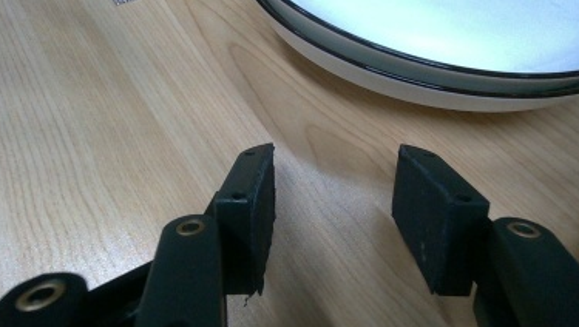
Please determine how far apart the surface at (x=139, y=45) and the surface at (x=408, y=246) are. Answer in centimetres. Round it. About 14 centimeters apart.
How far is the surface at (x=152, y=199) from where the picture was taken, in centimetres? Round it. I'd estimate 12 centimeters.
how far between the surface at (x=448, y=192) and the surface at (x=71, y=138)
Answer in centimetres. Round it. Roughly 13 centimeters in a straight line.
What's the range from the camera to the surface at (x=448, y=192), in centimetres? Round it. About 7 centimeters from the camera.
